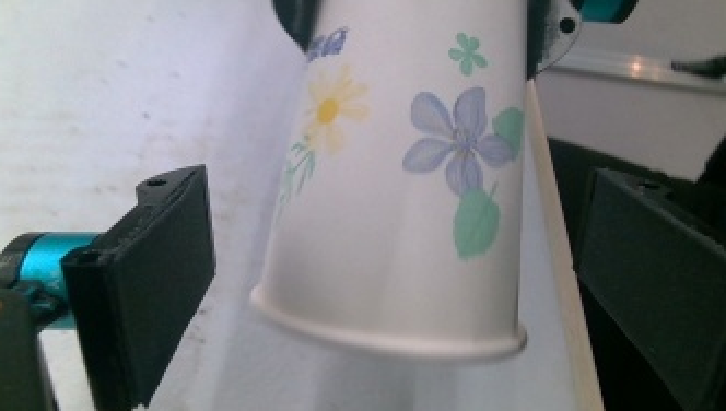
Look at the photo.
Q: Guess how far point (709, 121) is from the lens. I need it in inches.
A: 38 in from the camera.
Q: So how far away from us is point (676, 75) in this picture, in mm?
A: Depth: 1028 mm.
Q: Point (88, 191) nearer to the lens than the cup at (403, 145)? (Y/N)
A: N
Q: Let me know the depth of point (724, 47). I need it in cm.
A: Looks like 109 cm.
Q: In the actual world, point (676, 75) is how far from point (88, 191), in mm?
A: I get 1179 mm.
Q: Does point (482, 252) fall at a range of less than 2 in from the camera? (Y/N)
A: N
